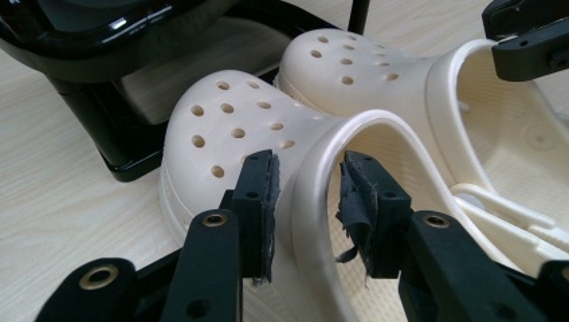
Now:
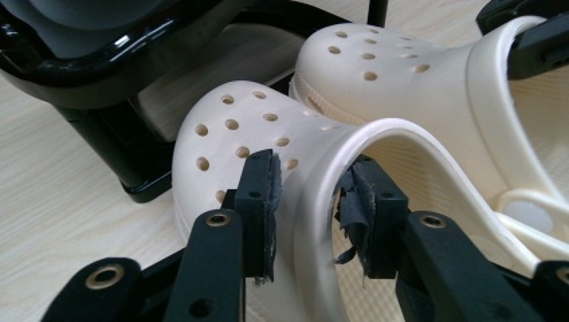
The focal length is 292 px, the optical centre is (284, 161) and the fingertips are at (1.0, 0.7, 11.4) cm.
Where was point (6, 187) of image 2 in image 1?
out of view
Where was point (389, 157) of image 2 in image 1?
[372, 144]
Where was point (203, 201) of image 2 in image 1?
[196, 177]
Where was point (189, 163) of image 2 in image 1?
[184, 140]
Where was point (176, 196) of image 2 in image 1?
[165, 175]
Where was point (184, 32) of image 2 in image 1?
[181, 19]
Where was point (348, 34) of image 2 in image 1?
[329, 39]
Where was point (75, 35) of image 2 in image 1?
[77, 11]
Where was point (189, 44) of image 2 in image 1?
[184, 32]
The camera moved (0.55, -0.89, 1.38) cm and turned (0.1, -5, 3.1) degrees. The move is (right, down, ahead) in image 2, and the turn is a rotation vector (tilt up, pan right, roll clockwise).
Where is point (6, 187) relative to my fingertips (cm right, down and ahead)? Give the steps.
In image 1: out of view, so can't triangulate
Depth by eye ≈ 23.4 cm
Right of the camera ≈ -22.5 cm
Down from the camera ≈ 2.1 cm
From the fingertips = (right, down, depth) − fingertips = (-22.5, 2.1, 23.4) − (1.0, 0.7, 11.4) = (-23.5, 1.4, 12.0) cm
Would closing now pinch that exact spot? no
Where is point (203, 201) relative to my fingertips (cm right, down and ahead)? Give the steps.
In image 1: (196, 177)
Lens distortion: small
Corrected for the turn = (196, 177) rotated by (-0.1, 5, -3.1) degrees = (224, 181)
Disparity in x = 224 − 203 = 21 px
Pixels from centre = 224 − 284 = -60 px
Depth = (focal length × move right − pixels from centre × move ahead) / disparity = (292 × 0.55 − (-60) × 1.38) / 21 = (160.6 − (-82.8)) / 21 = 243.4 / 21 = 11.6 cm
Right of the camera = (x − centre x) × depth / focal length = (203 − 284) × 11.6 / 292 = -3.2 cm
Down from the camera = (y − centre y) × depth / focal length = (201 − 161) × 11.6 / 292 = 1.6 cm
From the fingertips = (right, down, depth) − fingertips = (-3.2, 1.6, 11.6) − (1.0, 0.7, 11.4) = (-4.2, 0.9, 0.2) cm
Would closing now pinch that exact spot? maybe
